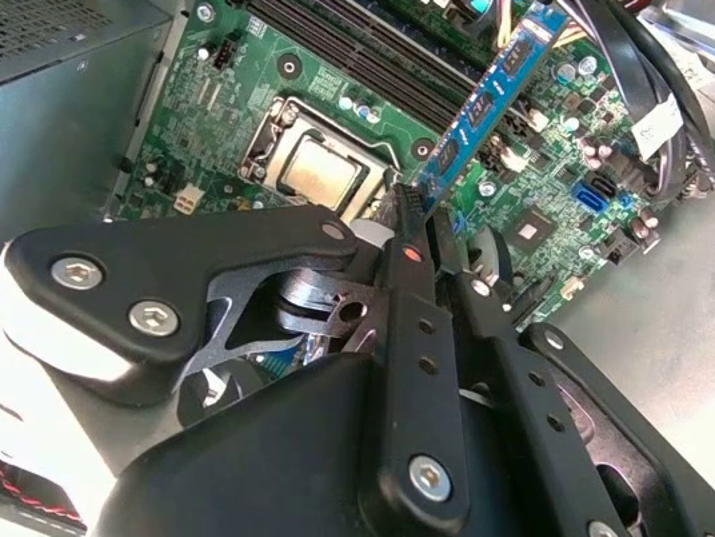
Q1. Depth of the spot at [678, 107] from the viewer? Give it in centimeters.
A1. Roughly 17.7cm

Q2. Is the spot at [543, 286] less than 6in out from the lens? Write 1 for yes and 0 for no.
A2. 0

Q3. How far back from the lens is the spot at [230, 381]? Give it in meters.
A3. Roughly 0.280m

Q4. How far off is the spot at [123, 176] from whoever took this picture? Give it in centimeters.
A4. Roughly 30.5cm

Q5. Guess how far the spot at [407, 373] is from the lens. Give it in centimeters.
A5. Roughly 8.2cm

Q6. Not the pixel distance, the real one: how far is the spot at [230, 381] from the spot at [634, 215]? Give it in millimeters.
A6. Roughly 227mm

